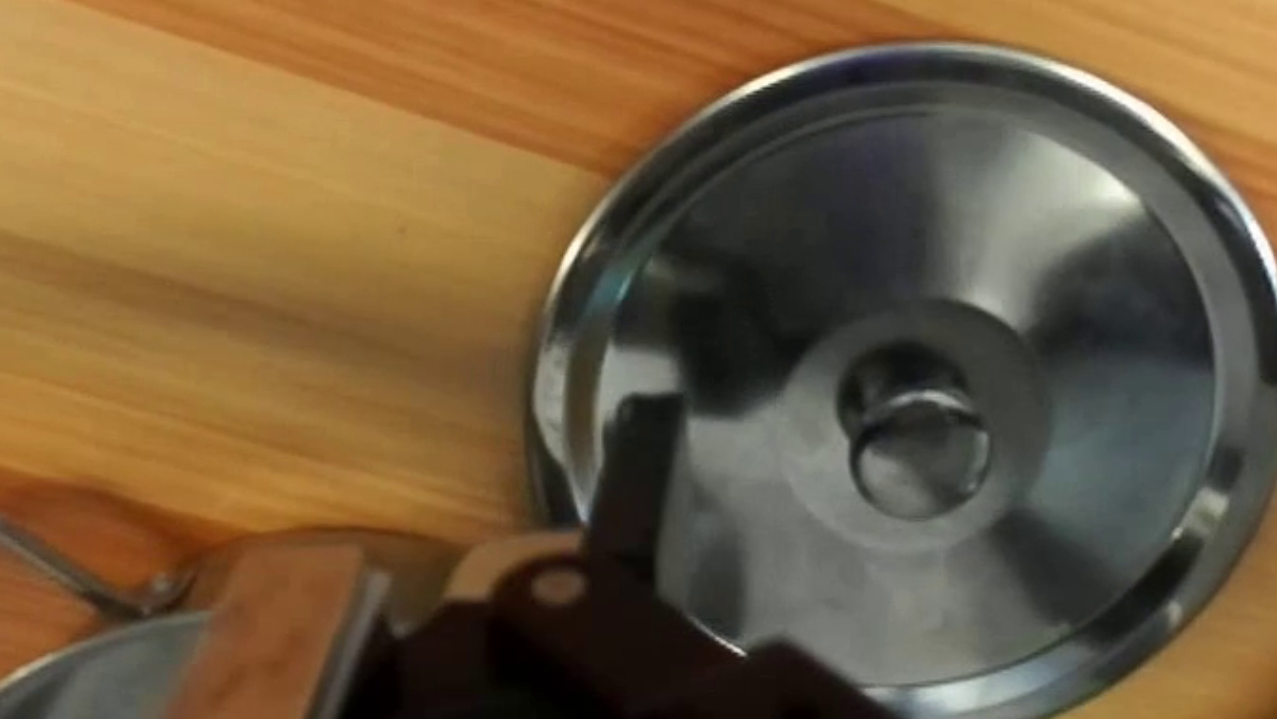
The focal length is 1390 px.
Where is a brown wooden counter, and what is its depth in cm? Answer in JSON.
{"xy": [95, 36], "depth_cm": 15.9}
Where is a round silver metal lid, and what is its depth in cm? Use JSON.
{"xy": [978, 285], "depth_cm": 17.5}
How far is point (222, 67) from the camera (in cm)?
16.1
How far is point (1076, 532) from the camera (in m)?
0.187
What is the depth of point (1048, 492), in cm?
18.5
